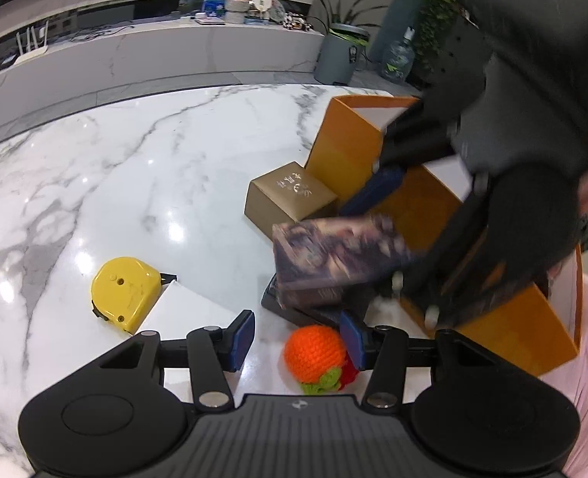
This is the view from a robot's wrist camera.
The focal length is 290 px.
By my estimate, point (490,105) is 104 millimetres from the camera.
Point (459,42) and point (96,170) sit about 3369 millimetres from each other.
The z-distance from the camera to point (195,203) is 267 millimetres.
Of point (96,170) and point (403,369), the one in front from the camera's view is point (403,369).
The additional distance from the camera to point (459,42), beyond point (419,291), is 2019 millimetres.
In this image, the depth of point (531,116) is roughly 79 millimetres.
